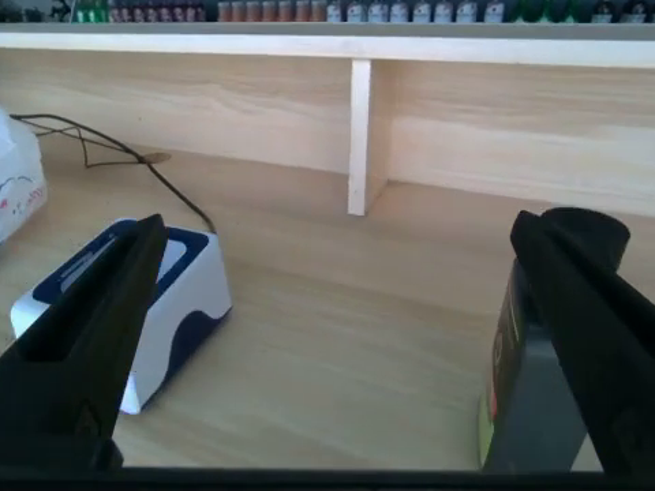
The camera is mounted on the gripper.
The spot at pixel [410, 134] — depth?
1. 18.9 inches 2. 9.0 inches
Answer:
1.
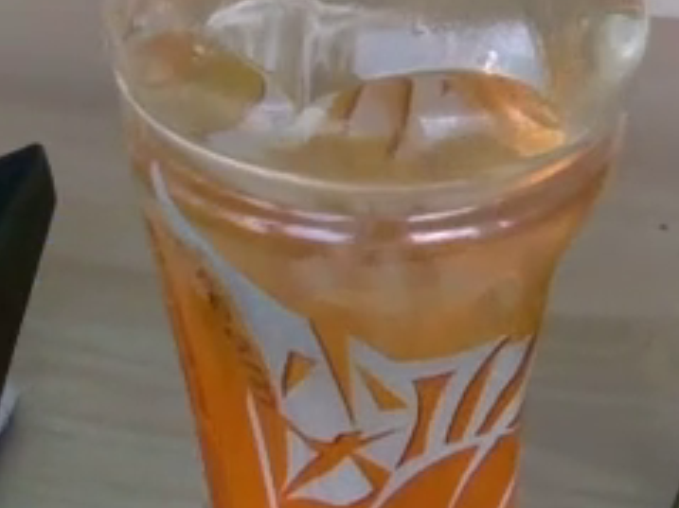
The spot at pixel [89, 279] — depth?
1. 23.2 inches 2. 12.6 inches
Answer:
2.
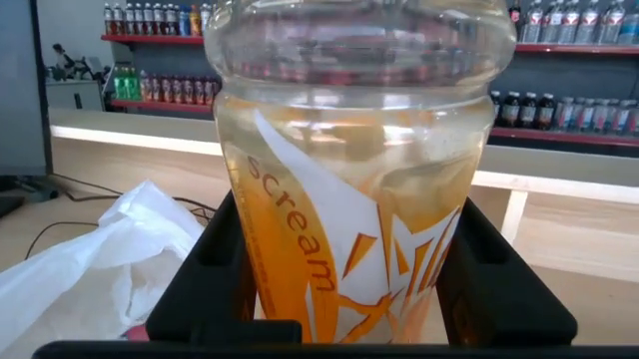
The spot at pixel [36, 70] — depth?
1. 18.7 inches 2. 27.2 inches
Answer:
1.
